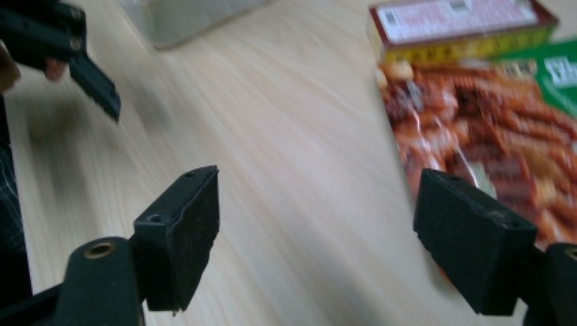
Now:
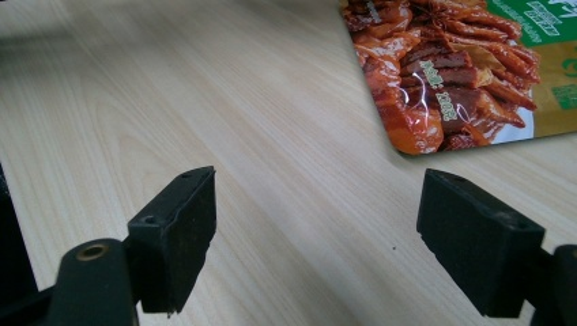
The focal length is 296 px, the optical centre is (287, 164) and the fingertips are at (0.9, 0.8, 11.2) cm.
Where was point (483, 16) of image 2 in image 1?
[539, 111]
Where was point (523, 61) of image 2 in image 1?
out of view
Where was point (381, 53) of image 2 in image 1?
[424, 149]
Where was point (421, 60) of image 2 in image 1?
[469, 160]
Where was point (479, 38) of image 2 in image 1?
[536, 136]
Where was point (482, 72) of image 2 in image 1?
[542, 184]
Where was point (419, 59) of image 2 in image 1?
[468, 158]
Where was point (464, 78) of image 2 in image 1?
[521, 189]
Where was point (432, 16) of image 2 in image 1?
[480, 105]
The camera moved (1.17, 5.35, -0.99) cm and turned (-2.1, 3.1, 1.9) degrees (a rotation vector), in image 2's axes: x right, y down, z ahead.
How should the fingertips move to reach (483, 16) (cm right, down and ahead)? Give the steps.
In image 1: (539, 111)
Lens distortion: small
Corrected for the turn = (539, 111) rotated by (2.1, -3.1, -1.9) degrees = (512, 94)
Shift in y = 94 - 16 = 78 px
Pixels from centre = 94 - 164 = -70 px
Depth = (focal length · move down - pixels from centre · move ahead) / shift = (296 · 5.35 - (-70) · (-0.99)) / 78 = (1583.6 - 69.3) / 78 = 1514.3 / 78 = 19.4 cm
Right of the camera ≈ 13.0 cm
Down from the camera ≈ -9.8 cm
Offset = (right, down, depth) - fingertips = (13.0, -9.8, 19.4) - (0.9, 0.8, 11.2) = (12.1, -10.6, 8.2) cm
Between the fingers? no
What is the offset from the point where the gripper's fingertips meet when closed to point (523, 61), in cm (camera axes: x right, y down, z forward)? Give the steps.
In image 1: out of view, so can't triangulate
Depth ≈ 17.2 cm
Right of the camera = (x - centre x) · depth / focal length = (523 - 287) · 17.2 / 296 = 13.7 cm
Down from the camera = (y - centre y) · depth / focal length = (61 - 164) · 17.2 / 296 = -6.0 cm
Offset = (right, down, depth) - fingertips = (13.7, -6.0, 17.2) - (0.9, 0.8, 11.2) = (12.8, -6.8, 6.0) cm
Between the fingers? no
